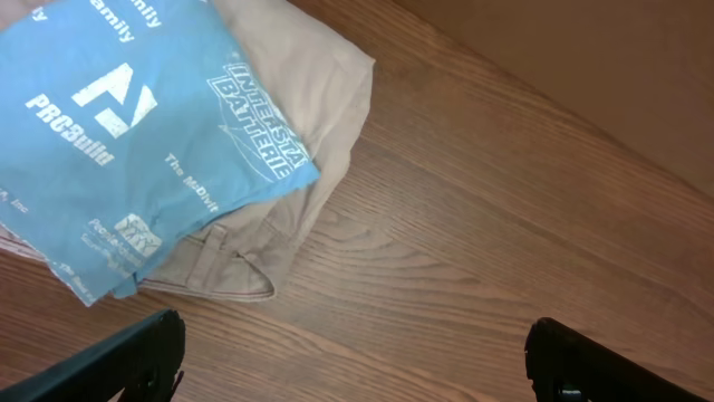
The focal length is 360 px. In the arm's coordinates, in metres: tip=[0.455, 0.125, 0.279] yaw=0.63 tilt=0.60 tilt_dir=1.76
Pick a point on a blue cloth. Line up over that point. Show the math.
Blue cloth: pixel (150, 143)
Where the gripper would land: (282, 261)
Offset right in the image: about -0.100 m
Offset up in the image: about 0.089 m
Image right, in the arm's axes = (cos(yaw), sin(yaw)) = (cos(0.63), sin(0.63)) = (0.808, 0.589)
Image up, in the arm's axes = (-sin(yaw), cos(yaw)) = (-0.589, 0.808)
Move = offset right * image right + offset up * image up = -0.100 * (0.808, 0.589) + 0.089 * (-0.589, 0.808) = (-0.133, 0.013) m
New position = tip + move = (0.455, 0.125) + (-0.133, 0.013) = (0.322, 0.138) m
Length of the move = sqrt((-0.133)^2 + 0.013^2) = 0.134 m
Lined up before moving (within 0.02 m)? 0.134 >= 0.02, so no
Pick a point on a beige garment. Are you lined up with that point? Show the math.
Beige garment: pixel (229, 262)
Where the gripper would land: (282, 261)
Offset right in the image: about -0.044 m
Offset up in the image: about 0.000 m
Image right, in the arm's axes = (cos(yaw), sin(yaw)) = (cos(0.63), sin(0.63)) = (0.808, 0.589)
Image up, in the arm's axes = (-sin(yaw), cos(yaw)) = (-0.589, 0.808)
Move = offset right * image right + offset up * image up = -0.044 * (0.808, 0.589) + 0.000 * (-0.589, 0.808) = (-0.036, -0.026) m
New position = tip + move = (0.455, 0.125) + (-0.036, -0.026) = (0.419, 0.099) m
Length of the move = sqrt((-0.036)^2 + (-0.026)^2) = 0.044 m
Lined up (within 0.02 m)? 0.044 >= 0.02, so no
